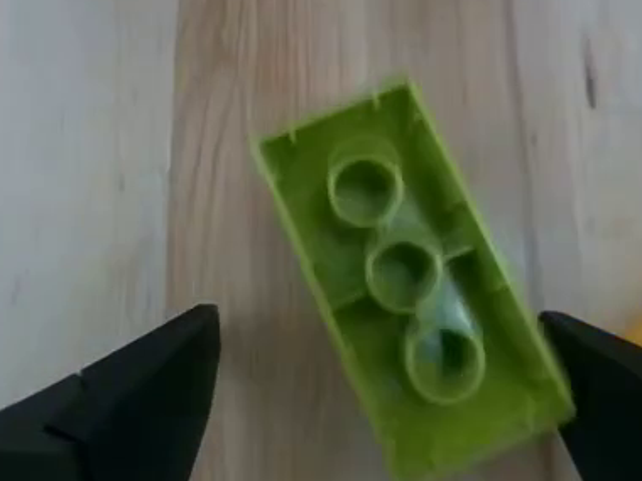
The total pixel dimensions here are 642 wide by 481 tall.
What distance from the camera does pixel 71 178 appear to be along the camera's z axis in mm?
121

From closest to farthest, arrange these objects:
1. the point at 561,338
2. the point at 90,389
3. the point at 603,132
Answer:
the point at 90,389 → the point at 561,338 → the point at 603,132

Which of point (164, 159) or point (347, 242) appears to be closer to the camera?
point (347, 242)

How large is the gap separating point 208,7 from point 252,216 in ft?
0.167

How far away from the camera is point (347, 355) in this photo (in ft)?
0.293

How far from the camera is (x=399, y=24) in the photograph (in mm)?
125

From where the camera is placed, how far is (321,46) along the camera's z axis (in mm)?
125

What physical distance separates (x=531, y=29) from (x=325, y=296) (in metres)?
0.080

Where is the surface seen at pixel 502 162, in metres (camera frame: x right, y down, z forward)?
(0.039, -0.017, 0.119)

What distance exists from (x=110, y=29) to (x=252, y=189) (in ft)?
0.168

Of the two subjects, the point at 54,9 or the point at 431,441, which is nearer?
the point at 431,441

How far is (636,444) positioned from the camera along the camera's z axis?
0.252 feet

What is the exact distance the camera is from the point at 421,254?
0.094 meters

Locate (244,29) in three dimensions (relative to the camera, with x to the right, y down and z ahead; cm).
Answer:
(-1.8, -4.8, 12.6)

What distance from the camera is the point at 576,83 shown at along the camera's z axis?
0.122 m

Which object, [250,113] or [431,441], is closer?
[431,441]

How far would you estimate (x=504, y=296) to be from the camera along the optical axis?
0.092m

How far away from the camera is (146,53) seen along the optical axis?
4.95 inches

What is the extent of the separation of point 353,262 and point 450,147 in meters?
0.041

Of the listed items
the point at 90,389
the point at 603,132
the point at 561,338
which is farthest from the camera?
the point at 603,132

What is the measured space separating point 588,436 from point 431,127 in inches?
2.25

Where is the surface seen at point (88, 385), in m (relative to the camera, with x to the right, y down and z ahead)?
(-0.030, 0.019, 0.072)

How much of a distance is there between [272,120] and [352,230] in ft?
0.129
